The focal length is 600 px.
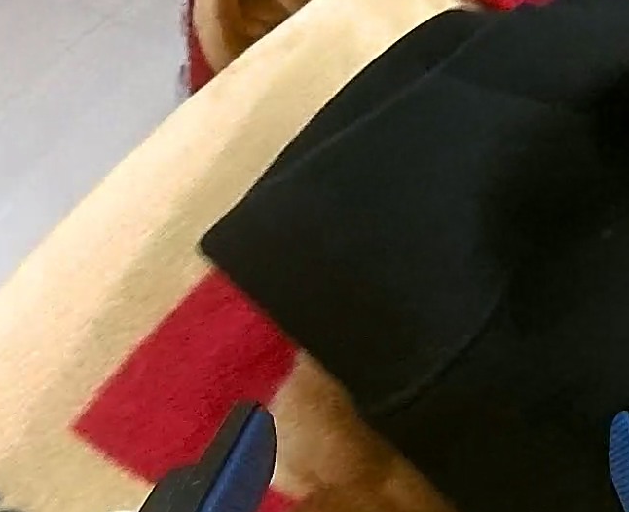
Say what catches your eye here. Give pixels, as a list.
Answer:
- black pants [603, 256]

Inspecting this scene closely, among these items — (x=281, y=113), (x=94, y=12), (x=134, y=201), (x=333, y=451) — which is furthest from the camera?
(x=94, y=12)

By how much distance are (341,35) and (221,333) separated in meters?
0.129

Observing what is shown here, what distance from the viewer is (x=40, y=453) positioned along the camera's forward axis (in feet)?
0.433

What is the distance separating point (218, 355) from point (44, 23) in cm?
103.9

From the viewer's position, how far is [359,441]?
0.147 m

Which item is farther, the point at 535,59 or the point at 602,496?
the point at 535,59

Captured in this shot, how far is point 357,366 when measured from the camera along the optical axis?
12.7 cm

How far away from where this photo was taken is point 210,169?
18.1cm

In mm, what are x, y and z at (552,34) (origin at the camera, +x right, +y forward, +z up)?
(66, 155, 65)

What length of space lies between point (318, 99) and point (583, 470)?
145 mm

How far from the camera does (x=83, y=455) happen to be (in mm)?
134

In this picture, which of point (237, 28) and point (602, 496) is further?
point (237, 28)

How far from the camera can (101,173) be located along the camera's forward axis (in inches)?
32.61

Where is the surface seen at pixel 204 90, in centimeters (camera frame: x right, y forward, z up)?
(-4.0, 20.5, 5.8)

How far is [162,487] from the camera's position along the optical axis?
9.2cm

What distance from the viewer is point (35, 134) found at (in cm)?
84.7

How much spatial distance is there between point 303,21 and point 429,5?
0.058m
